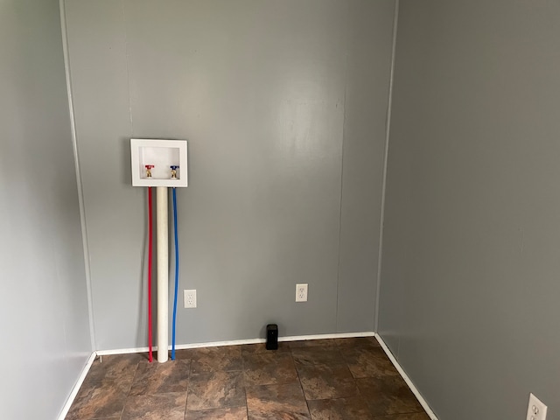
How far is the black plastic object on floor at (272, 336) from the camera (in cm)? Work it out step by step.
Endpoints: (272, 323), (271, 350)
Real size ≈ 16.2 cm
Size in the image = √((272 − 271)² + (350 − 323)²) = 27 px
Focal length ≈ 390 px
Depth = focal length × real size / size in the image = 390 × 16.2 / 27 = 234.0 cm
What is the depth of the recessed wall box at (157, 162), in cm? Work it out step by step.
Endpoints: (130, 163), (188, 163)
Real size ≈ 30.4 cm
Size in the image = 188 − 130 = 58 px
Depth = focal length × real size / size in the image = 390 × 30.4 / 58 = 204.4 cm
